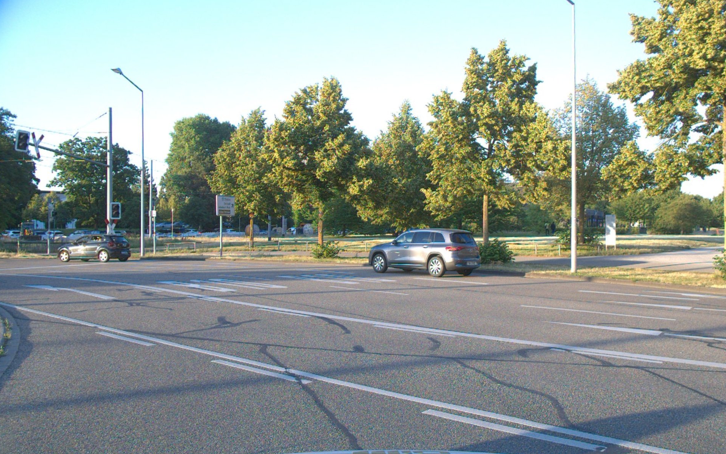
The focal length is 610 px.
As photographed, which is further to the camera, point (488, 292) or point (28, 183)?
point (28, 183)

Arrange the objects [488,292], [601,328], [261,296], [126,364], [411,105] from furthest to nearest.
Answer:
[411,105] > [488,292] > [261,296] > [601,328] > [126,364]

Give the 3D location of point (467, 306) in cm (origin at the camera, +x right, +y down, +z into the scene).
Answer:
(216, 157, 1272)

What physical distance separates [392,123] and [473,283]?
2314 centimetres

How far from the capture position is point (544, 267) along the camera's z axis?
81.2 feet

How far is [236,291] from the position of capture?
50.8 feet

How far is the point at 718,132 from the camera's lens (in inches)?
843

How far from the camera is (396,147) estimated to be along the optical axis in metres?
39.5

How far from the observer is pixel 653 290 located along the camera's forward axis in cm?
1708

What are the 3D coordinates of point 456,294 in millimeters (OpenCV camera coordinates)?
(2342, 1605, 15271)

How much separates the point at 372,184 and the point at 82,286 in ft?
58.7

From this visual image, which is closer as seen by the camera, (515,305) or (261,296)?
(515,305)

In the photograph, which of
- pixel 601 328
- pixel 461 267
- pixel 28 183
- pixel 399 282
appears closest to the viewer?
pixel 601 328

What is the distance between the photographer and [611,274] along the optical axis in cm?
2076

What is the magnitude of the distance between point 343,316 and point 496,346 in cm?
350

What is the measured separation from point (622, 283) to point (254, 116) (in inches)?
1274

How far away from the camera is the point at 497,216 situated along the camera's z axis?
62.8 metres

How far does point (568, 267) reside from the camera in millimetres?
24580

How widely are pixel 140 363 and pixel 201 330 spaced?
246 centimetres

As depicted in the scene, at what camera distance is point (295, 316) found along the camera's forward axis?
35.9ft

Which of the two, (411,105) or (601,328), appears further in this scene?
(411,105)

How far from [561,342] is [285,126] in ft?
82.1

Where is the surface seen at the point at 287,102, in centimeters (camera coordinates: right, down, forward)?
(-415, -652, 3360)
